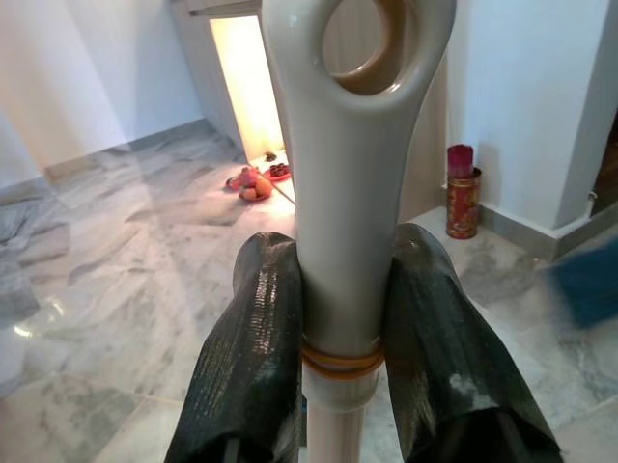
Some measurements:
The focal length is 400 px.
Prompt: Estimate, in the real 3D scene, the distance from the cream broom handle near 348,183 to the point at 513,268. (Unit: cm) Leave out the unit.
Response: 126.6

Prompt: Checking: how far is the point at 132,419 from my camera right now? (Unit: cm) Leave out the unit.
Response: 98.3

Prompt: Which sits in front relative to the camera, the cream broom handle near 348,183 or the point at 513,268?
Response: cream broom handle near 348,183

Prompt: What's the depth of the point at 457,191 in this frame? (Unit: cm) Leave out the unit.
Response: 123.5

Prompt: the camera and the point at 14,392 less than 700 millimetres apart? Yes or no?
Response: No.

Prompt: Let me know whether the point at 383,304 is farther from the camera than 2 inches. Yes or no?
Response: Yes.

